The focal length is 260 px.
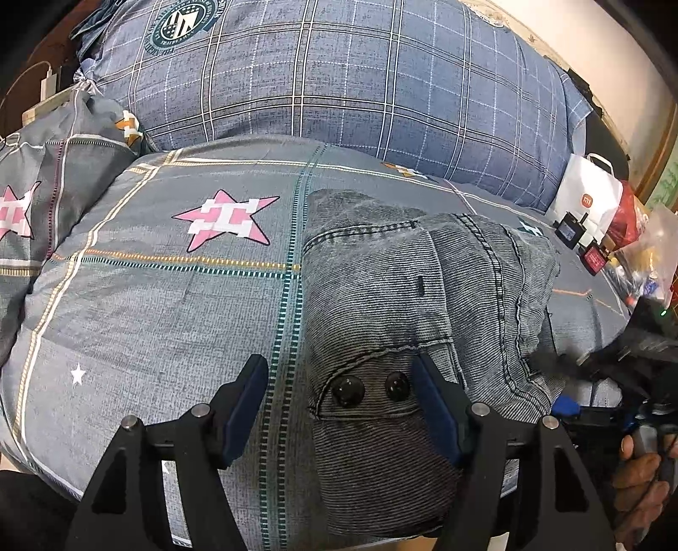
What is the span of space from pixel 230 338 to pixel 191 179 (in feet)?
0.744

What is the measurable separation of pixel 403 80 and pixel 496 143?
0.802 ft

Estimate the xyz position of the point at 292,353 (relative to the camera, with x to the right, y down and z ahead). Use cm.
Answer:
(-2.7, 3.8, 15.6)

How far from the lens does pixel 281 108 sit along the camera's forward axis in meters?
0.352

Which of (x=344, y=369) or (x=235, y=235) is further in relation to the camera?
(x=235, y=235)

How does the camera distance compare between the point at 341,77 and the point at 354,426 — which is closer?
the point at 354,426

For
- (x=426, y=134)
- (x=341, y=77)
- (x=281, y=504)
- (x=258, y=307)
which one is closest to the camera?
(x=281, y=504)

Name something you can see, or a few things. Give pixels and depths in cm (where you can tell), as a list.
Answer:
- pants [407,304]: 12.1 cm
- white bag [589,198]
- bed [170,304]: 15.7 cm
- blue checked pillow [340,84]: 34.0 cm

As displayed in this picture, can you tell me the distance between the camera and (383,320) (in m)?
0.119

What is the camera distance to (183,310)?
0.513 ft

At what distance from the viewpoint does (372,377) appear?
110 millimetres

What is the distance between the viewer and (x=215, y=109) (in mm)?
329

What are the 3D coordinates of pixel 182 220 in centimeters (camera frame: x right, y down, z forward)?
(-14.6, -6.7, 21.1)

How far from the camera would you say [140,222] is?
0.655 feet

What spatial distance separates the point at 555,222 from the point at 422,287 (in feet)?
1.884

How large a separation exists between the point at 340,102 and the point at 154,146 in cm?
35.0

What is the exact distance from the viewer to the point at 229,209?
0.760 feet

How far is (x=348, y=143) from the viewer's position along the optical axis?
0.418 m
